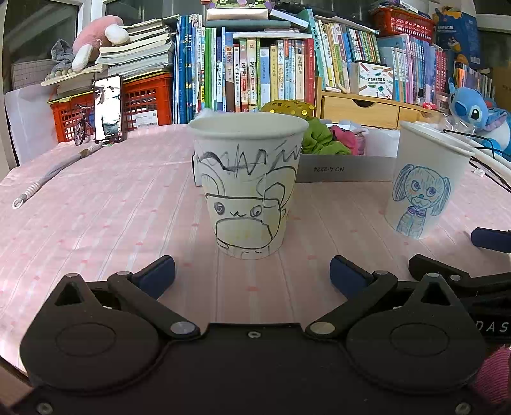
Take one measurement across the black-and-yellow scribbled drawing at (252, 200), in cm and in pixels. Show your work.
Actual size ≈ 5.4 cm
Edges: (207, 207), (290, 195)
Apparent size = sqrt((290 - 207)^2 + (207 - 195)^2) = 84 px
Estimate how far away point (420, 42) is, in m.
0.485
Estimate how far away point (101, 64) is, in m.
0.403
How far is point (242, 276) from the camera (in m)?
0.149
